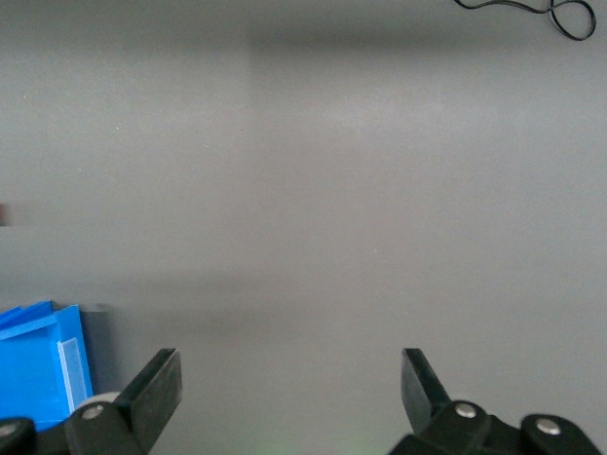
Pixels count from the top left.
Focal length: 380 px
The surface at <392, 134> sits 59.0 cm from the camera.
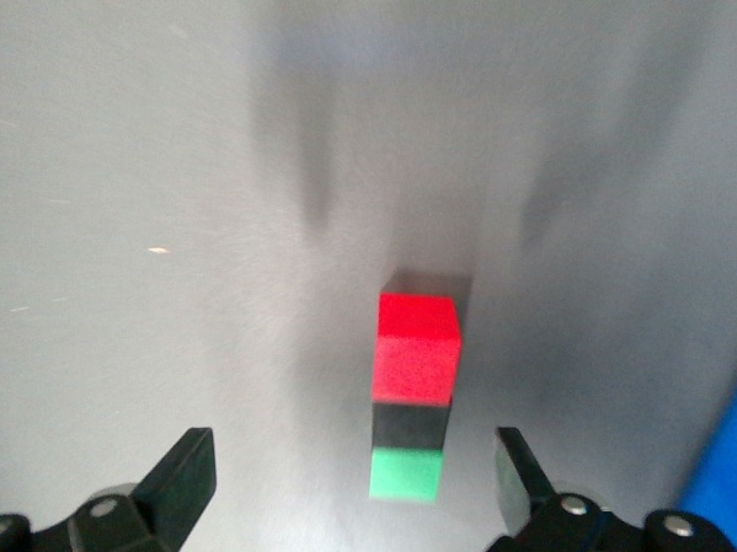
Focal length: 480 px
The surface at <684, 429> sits 26.7 cm from the camera.
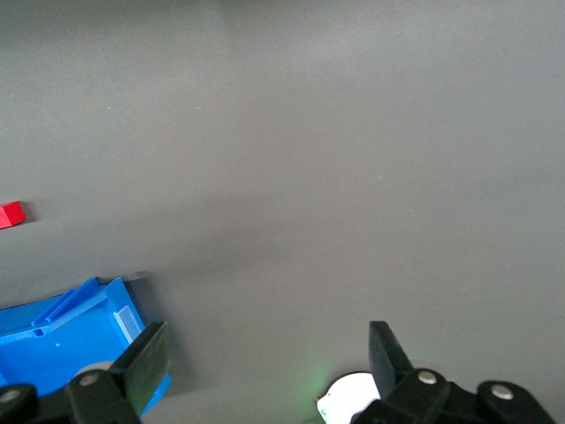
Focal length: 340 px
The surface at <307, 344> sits 71.0 cm from the camera.
